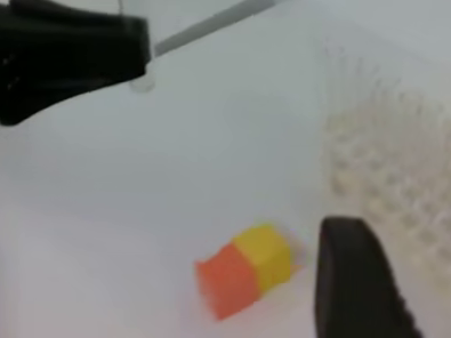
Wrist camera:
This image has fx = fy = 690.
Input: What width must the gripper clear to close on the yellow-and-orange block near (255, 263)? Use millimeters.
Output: 43mm
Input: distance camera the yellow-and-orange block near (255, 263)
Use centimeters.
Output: 48.7cm
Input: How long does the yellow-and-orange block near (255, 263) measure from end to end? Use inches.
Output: 2.8in
